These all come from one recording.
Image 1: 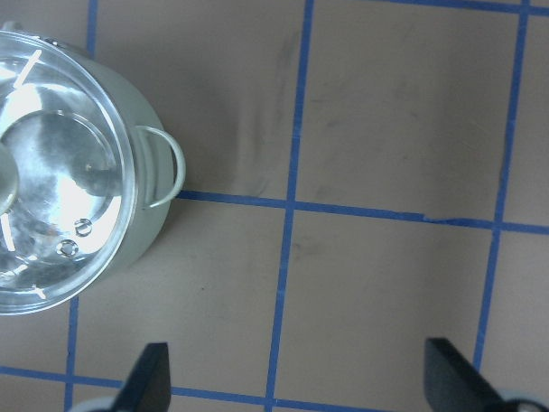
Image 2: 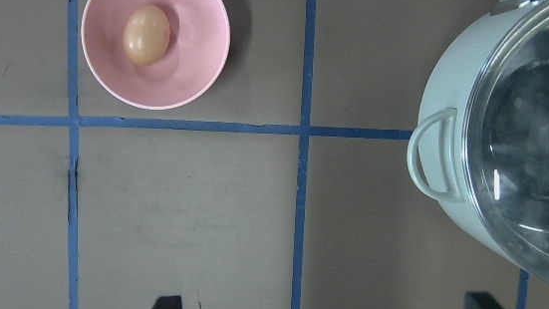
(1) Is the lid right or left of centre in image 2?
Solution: right
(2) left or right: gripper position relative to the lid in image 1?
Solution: right
